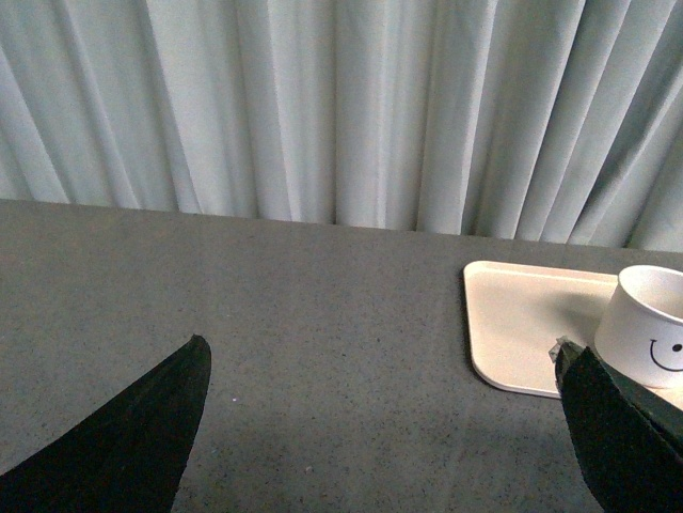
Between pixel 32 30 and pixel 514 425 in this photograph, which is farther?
pixel 32 30

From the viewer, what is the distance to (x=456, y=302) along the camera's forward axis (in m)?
0.52

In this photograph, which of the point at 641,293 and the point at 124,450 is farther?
the point at 641,293

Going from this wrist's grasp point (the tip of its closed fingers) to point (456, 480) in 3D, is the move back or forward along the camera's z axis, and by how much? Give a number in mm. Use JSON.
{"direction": "forward", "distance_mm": 214}

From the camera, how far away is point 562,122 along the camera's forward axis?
1.795ft

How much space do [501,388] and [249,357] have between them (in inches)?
9.64

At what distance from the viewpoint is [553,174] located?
59.2cm

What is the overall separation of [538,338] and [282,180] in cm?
42.3

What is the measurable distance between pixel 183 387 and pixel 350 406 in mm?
311

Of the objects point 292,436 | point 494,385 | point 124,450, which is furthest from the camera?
point 494,385

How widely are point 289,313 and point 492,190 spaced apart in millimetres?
370

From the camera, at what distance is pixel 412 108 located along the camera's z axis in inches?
23.98

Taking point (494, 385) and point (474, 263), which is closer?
point (494, 385)

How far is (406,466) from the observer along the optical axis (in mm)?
325

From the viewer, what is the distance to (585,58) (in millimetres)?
497

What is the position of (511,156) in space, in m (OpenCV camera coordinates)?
(0.239, -0.149, 0.595)

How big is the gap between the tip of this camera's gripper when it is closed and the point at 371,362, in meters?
0.33

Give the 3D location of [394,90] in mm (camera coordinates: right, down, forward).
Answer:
(73, -238, 586)

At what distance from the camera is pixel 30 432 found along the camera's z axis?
34.6 centimetres

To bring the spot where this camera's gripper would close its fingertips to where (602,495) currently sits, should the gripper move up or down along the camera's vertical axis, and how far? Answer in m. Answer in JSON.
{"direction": "down", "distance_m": 0.025}

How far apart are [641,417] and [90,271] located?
62.5 cm

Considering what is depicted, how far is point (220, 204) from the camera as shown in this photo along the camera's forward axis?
2.396ft

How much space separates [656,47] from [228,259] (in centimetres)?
59.1

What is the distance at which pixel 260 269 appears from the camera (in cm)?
57.9

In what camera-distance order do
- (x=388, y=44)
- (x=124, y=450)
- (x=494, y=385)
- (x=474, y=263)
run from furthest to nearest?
(x=474, y=263)
(x=388, y=44)
(x=494, y=385)
(x=124, y=450)

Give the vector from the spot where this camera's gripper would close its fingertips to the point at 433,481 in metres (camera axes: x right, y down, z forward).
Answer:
(0.060, 0.141, 0.213)

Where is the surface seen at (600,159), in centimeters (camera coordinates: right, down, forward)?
(35.1, -13.9, 57.1)
